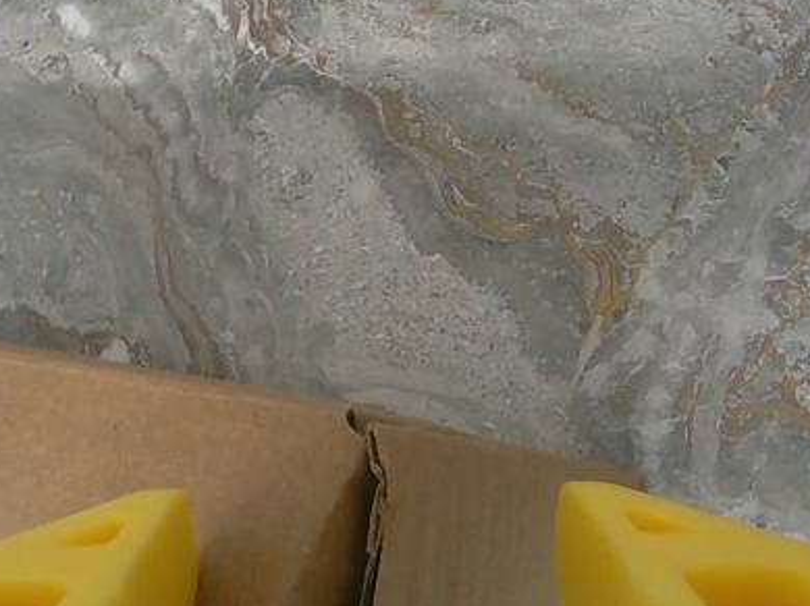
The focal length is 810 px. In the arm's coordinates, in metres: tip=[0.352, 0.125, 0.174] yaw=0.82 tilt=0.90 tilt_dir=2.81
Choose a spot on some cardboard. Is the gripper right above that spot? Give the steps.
Cardboard: at (376, 575)
Where the gripper would land: (426, 523)
Offset right in the picture ≈ -0.004 m
Offset up in the picture ≈ -0.007 m
Picture right, in the arm's axes = (cos(yaw), sin(yaw)) = (cos(0.82), sin(0.82)) = (0.682, 0.731)
Picture up, in the arm's axes = (-sin(yaw), cos(yaw)) = (-0.731, 0.682)
Move = offset right × picture right + offset up × picture up = -0.004 × (0.682, 0.731) + (-0.007) × (-0.731, 0.682) = (0.002, -0.008) m
New position = tip + move = (0.352, 0.125) + (0.002, -0.008) = (0.354, 0.117) m
Distance to move = √(0.002² + (-0.008)²) = 0.008 m
Lined up (within 0.02 m)? 0.008 < 0.02, so yes
